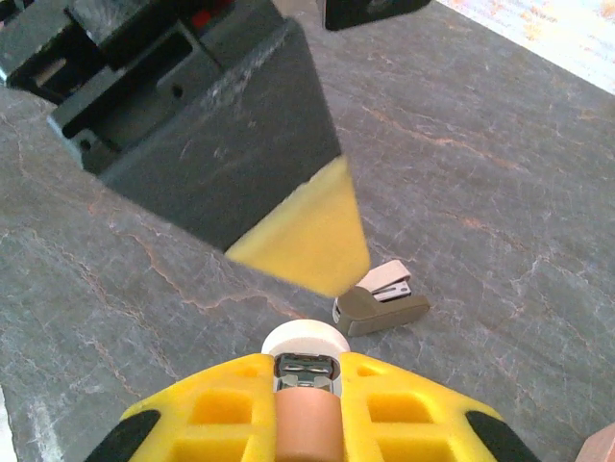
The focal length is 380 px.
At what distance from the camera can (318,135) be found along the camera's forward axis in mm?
85

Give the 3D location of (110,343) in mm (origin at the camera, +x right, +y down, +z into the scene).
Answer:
(-135, 77, 249)

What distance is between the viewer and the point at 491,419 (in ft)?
0.20

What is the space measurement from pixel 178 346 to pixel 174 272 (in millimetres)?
59

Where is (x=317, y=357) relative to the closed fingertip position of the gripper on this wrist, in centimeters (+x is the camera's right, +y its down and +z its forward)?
(0.1, 0.0, 1.0)

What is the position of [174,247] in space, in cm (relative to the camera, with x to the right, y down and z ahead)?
(-10.9, 1.6, 29.8)

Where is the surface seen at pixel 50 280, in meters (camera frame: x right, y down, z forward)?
(-0.192, 0.039, 0.273)

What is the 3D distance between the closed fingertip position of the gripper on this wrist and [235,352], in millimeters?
173

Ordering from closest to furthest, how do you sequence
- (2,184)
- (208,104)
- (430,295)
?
1. (208,104)
2. (430,295)
3. (2,184)

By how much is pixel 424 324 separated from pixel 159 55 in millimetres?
245

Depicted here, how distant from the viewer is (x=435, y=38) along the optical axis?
55.4cm

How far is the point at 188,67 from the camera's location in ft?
0.29

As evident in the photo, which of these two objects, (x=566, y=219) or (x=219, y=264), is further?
(x=566, y=219)

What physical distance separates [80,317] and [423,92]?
42.6 centimetres

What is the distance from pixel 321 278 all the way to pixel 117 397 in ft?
0.65

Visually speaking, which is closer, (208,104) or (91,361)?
(208,104)

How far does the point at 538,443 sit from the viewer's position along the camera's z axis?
0.23 metres

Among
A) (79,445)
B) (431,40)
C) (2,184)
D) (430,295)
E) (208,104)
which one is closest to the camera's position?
(208,104)

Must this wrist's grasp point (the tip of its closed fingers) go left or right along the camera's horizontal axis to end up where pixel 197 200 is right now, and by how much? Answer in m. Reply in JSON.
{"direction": "left", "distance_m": 0.026}

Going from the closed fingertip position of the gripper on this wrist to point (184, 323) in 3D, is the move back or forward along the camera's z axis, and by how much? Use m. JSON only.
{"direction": "forward", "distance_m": 0.168}

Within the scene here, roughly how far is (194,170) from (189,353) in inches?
7.83

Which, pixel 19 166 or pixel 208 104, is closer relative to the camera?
pixel 208 104

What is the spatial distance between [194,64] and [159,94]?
0.01 m

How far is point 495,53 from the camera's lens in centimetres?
53.8

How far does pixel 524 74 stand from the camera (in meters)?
0.51

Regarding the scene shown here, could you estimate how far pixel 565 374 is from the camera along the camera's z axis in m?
0.26

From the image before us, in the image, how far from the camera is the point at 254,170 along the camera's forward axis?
85 mm
